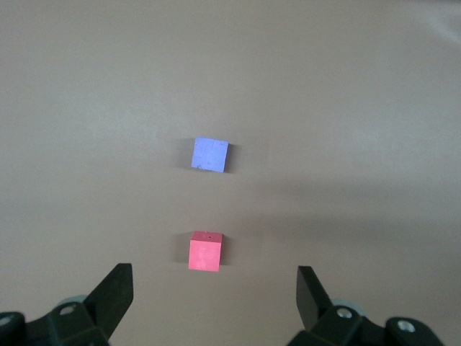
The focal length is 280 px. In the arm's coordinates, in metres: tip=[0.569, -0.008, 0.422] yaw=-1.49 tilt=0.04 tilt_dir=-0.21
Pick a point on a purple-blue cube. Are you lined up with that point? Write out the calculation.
Purple-blue cube: at (210, 151)
Going straight down, the gripper lands at: (225, 196)
Offset right in the image ≈ -0.026 m
Offset up in the image ≈ 0.091 m
Image right, in the arm's axes = (cos(yaw), sin(yaw)) = (cos(-1.49), sin(-1.49)) = (0.081, -0.997)
Image up, in the arm's axes = (-sin(yaw), cos(yaw)) = (0.997, 0.081)
Move = offset right × image right + offset up × image up = -0.026 × (0.081, -0.997) + 0.091 × (0.997, 0.081) = (0.089, 0.033) m
Target = tip + move = (0.569, -0.008) + (0.089, 0.033) = (0.658, 0.025) m
Distance to move = √(0.089² + 0.033²) = 0.095 m
Lined up (within 0.02 m)? 0.095 ≥ 0.02, so no
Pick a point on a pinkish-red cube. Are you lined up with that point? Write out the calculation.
Pinkish-red cube: at (205, 243)
Going straight down, the gripper lands at: (225, 196)
Offset right in the image ≈ -0.041 m
Offset up in the image ≈ -0.084 m
Image right, in the arm's axes = (cos(yaw), sin(yaw)) = (cos(-1.49), sin(-1.49)) = (0.081, -0.997)
Image up, in the arm's axes = (-sin(yaw), cos(yaw)) = (0.997, 0.081)
Move = offset right × image right + offset up × image up = -0.041 × (0.081, -0.997) + (-0.084) × (0.997, 0.081) = (-0.087, 0.034) m
Target = tip + move = (0.569, -0.008) + (-0.087, 0.034) = (0.482, 0.026) m
Distance to move = √((-0.087)² + 0.034²) = 0.093 m
Lined up (within 0.02 m)? 0.093 ≥ 0.02, so no
